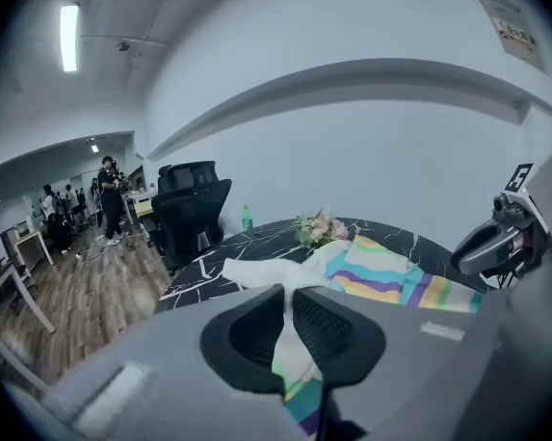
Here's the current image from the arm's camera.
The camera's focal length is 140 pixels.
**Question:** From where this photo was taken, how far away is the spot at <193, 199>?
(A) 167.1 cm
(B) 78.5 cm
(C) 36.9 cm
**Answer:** B

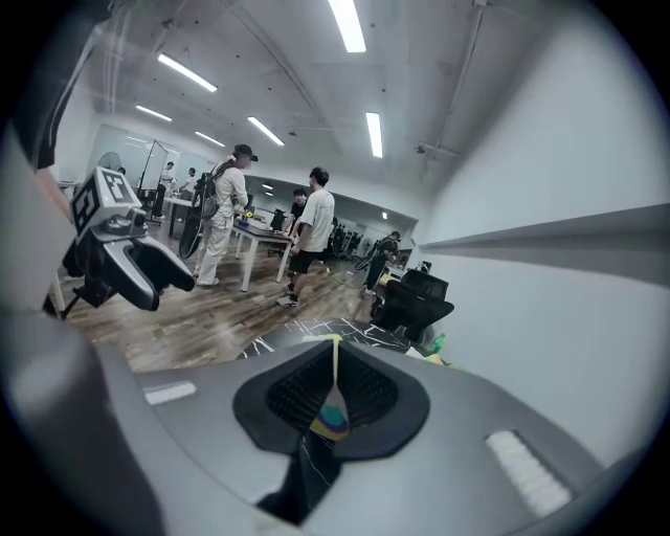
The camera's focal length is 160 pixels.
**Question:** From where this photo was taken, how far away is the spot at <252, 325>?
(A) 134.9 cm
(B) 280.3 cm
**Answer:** A

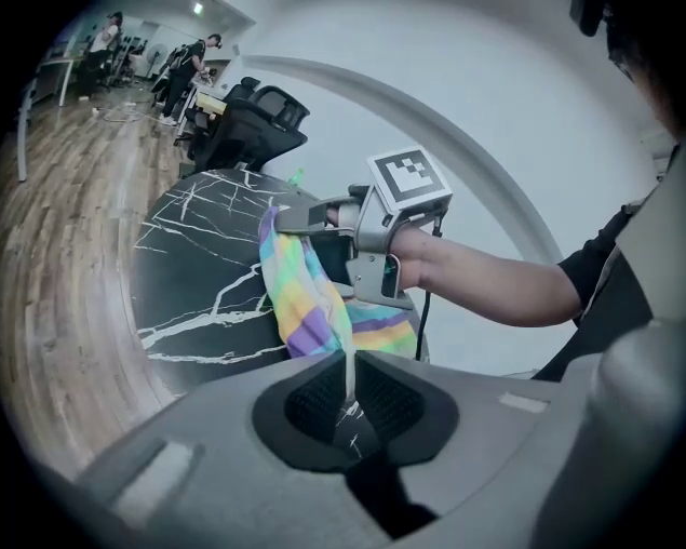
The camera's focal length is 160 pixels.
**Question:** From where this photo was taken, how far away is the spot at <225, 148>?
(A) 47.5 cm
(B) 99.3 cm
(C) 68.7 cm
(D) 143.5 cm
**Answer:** C

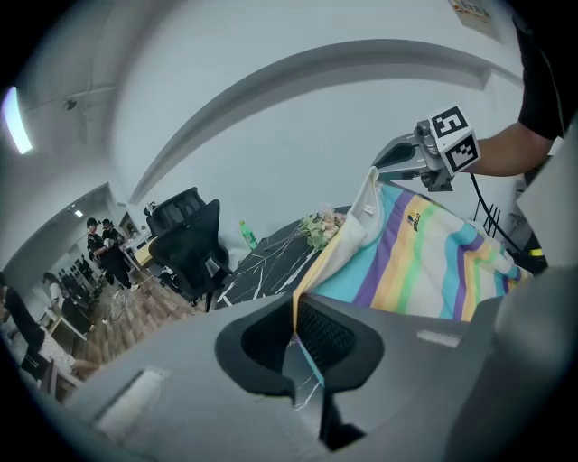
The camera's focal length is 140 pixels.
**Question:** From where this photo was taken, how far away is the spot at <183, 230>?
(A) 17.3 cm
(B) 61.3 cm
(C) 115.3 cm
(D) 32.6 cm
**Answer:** B

